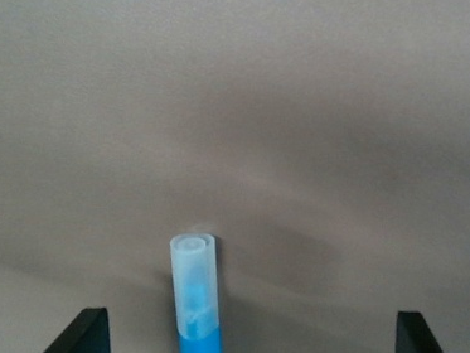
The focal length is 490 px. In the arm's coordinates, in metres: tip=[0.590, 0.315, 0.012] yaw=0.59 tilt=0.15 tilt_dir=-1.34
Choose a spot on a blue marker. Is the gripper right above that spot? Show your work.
Blue marker: pixel (198, 347)
Going straight down, the gripper lands at: (263, 294)
Offset right in the picture ≈ -0.024 m
Offset up in the picture ≈ -0.016 m
Picture right, in the arm's axes = (cos(yaw), sin(yaw)) = (cos(0.59), sin(0.59)) = (0.831, 0.556)
Picture up, in the arm's axes = (-sin(yaw), cos(yaw)) = (-0.556, 0.831)
Move = offset right × picture right + offset up × picture up = -0.024 × (0.831, 0.556) + (-0.016) × (-0.556, 0.831) = (-0.011, -0.027) m
New position = tip + move = (0.590, 0.315) + (-0.011, -0.027) = (0.579, 0.288) m
Length of the move = √((-0.011)² + (-0.027)²) = 0.029 m
Lined up (within 0.02 m)? 0.029 ≥ 0.02, so no
